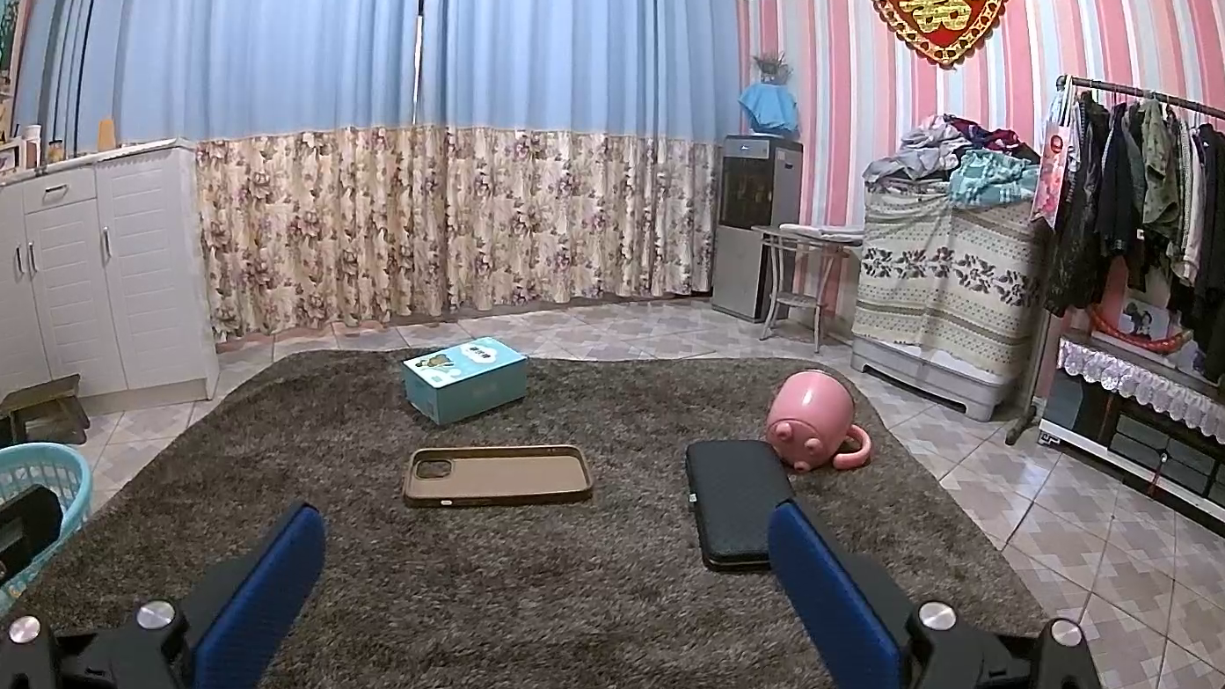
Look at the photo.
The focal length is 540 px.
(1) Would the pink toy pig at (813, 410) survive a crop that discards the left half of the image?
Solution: yes
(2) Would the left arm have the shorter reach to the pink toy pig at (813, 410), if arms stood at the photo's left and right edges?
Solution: no
